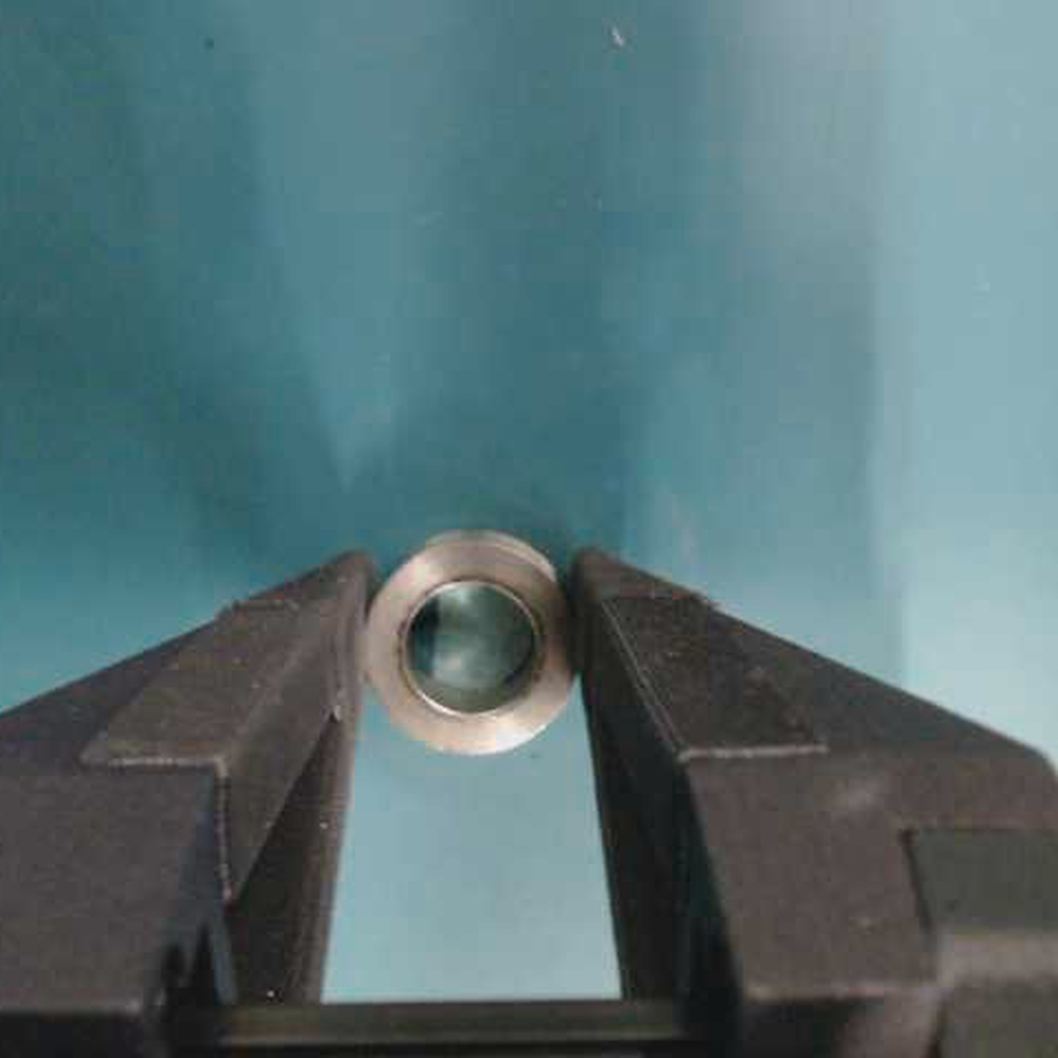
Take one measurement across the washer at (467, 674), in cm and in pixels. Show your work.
Physical span ≈ 2.8 cm
Opposite edges: (455, 531), (474, 755)
Span in the image = √((474 − 455)² + (755 − 531)²) = 225 px
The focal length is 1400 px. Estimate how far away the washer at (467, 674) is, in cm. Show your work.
Distance from the camera = focal length × physical span / span in the image = 1400 × 2.8 / 225 = 17.4 cm
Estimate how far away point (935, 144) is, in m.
0.153
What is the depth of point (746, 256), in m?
0.153
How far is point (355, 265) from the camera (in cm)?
15.1
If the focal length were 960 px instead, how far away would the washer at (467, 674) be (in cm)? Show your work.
Distance from the camera = focal length × physical span / span in the image = 960 × 2.8 / 225 = 11.9 cm
